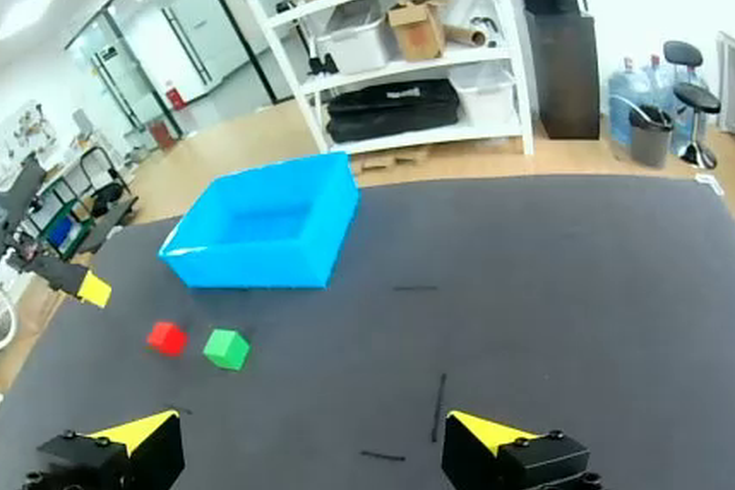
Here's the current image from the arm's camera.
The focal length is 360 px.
How much jaw opening does the cubes located at column 223, row 350 require?
4.6 centimeters
What's the depth to the cubes located at column 223, row 350?
34.5 centimeters
